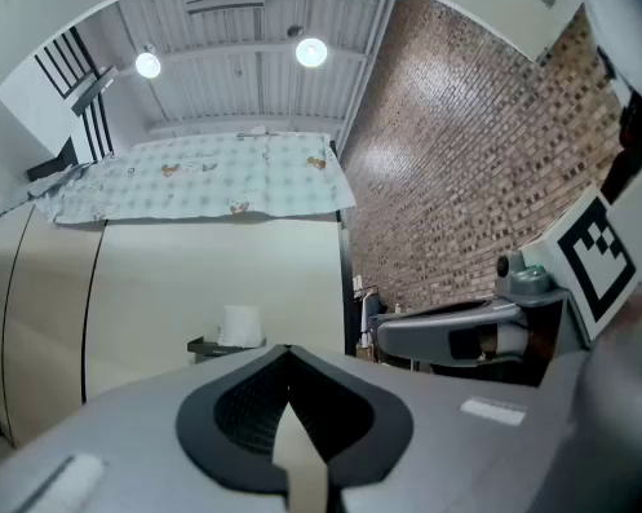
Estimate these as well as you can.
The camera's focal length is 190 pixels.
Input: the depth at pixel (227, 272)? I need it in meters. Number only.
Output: 0.517
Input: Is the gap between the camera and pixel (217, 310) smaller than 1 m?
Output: Yep.
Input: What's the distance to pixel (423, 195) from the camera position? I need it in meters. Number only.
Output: 2.307
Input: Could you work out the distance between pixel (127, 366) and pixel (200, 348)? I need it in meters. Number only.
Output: 0.335
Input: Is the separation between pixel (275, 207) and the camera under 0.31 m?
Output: Nope.
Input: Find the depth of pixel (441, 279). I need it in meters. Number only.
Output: 2.030
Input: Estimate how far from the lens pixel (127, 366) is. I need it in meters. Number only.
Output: 0.365
